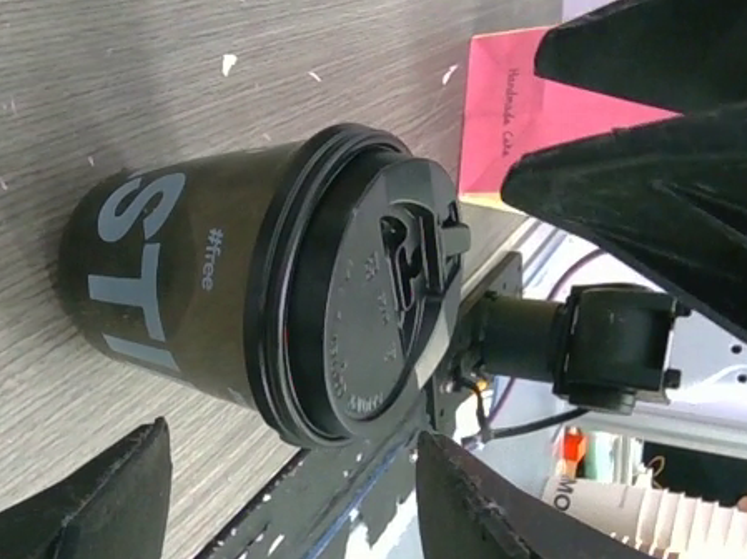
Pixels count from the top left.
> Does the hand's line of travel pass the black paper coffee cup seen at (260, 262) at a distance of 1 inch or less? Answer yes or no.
yes
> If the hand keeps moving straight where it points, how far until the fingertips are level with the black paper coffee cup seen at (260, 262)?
That'd be 4.2 centimeters.
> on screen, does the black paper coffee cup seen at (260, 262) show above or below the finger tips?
The black paper coffee cup seen at (260, 262) appears above the finger tips in the picture.
